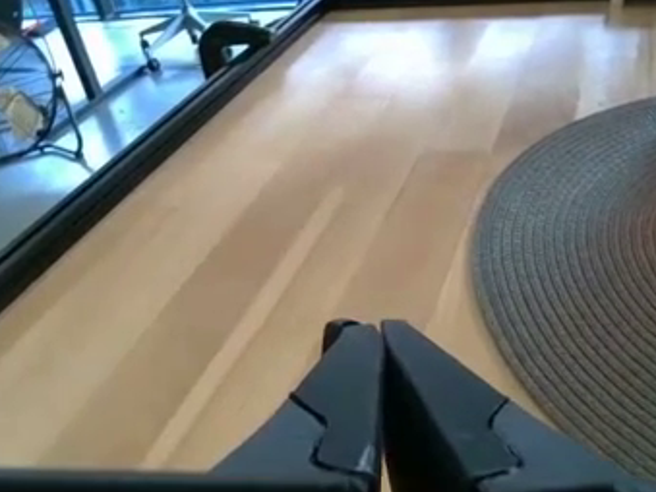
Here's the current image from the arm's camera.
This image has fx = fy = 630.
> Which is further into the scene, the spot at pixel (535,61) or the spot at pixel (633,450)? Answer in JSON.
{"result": "spot at pixel (535,61)"}
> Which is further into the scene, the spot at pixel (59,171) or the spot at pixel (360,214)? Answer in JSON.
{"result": "spot at pixel (59,171)"}
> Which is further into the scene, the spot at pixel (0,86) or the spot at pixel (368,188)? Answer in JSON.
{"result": "spot at pixel (0,86)"}
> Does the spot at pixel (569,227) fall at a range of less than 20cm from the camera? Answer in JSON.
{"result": false}
